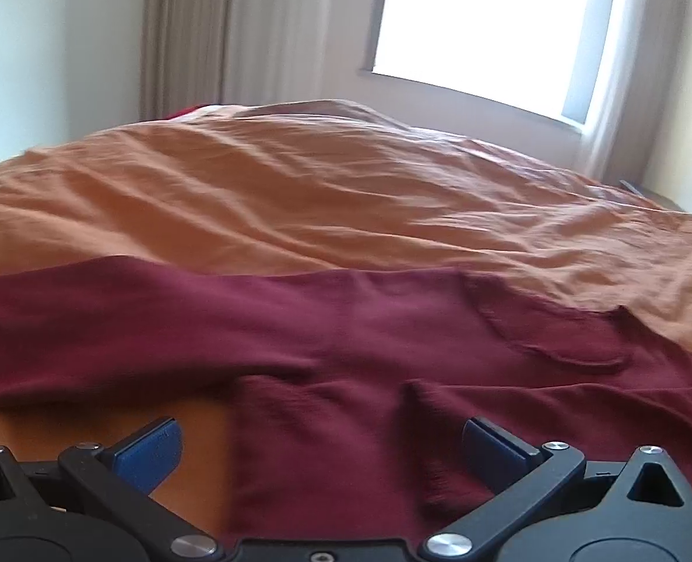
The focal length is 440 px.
what's the real distance point (293, 45) to point (47, 44)
[feet] Tell me briefly.
About 4.4 ft.

I need to know which of point (592, 172) and the maroon garment at (375, 334) is farther from the camera. Answer in a sentence.
It's point (592, 172).

